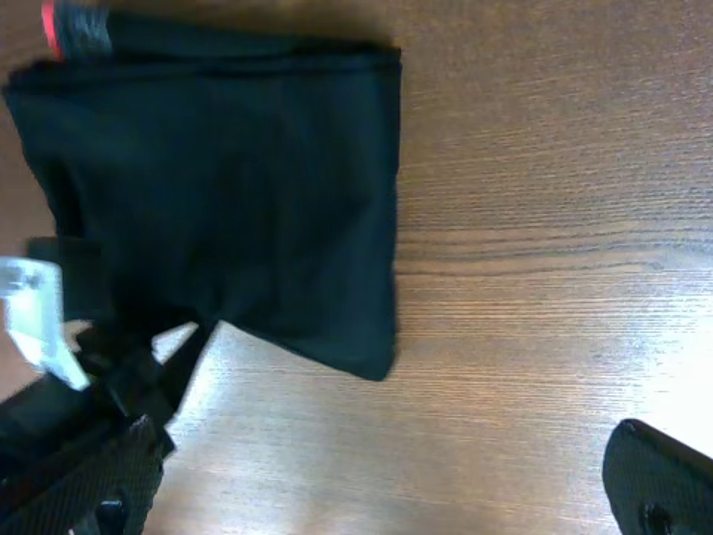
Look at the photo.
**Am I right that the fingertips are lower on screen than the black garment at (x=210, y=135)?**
yes

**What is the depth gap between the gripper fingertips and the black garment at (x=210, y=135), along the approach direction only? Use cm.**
23.7cm

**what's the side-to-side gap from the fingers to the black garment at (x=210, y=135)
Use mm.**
110mm left

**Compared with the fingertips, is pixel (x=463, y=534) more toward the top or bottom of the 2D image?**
bottom

